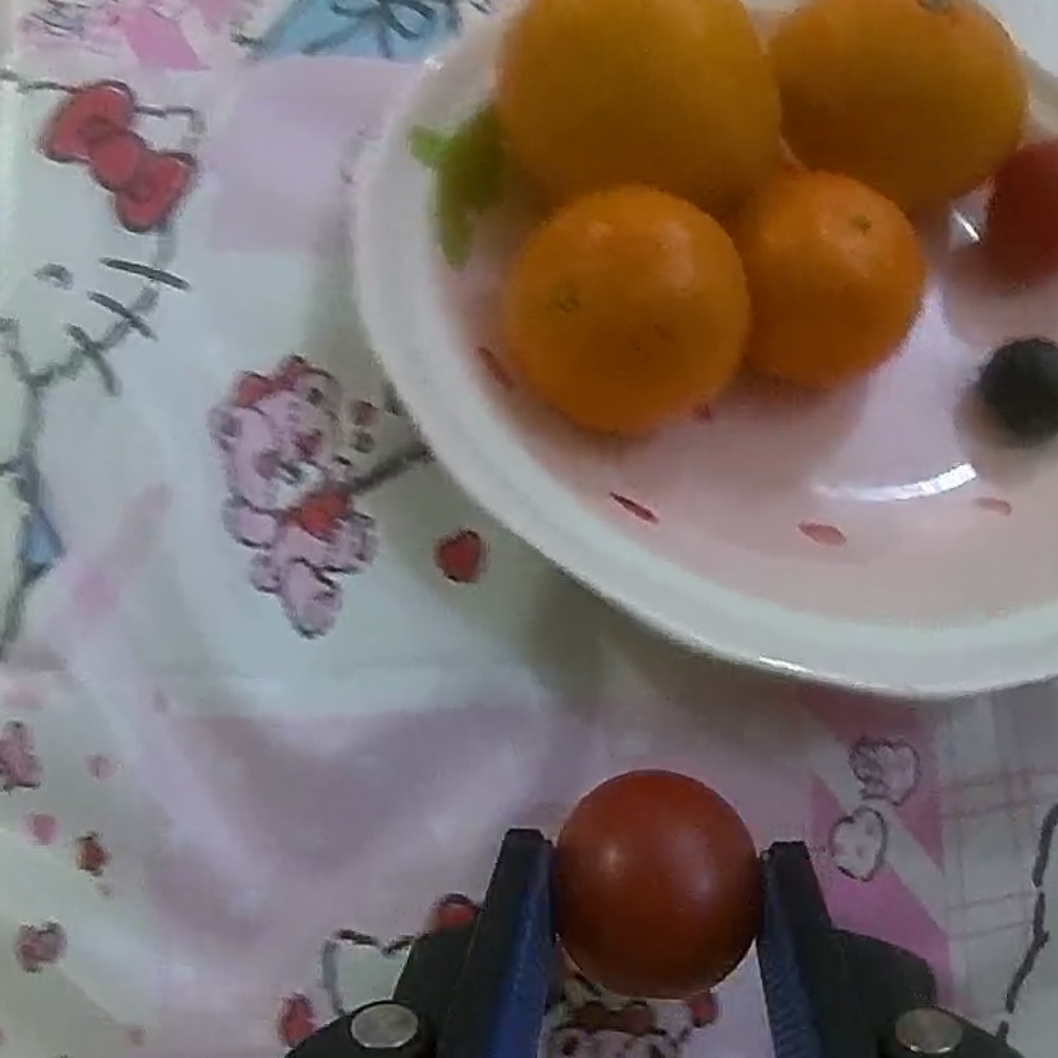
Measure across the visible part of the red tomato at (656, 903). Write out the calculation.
Actual span ≈ 3.3 cm
Edge pixels: (656, 770), (656, 1000)
Span in pixels = 1000 − 770 = 230 px
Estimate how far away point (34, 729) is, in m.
0.120
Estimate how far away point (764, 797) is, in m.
0.153
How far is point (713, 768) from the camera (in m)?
0.152
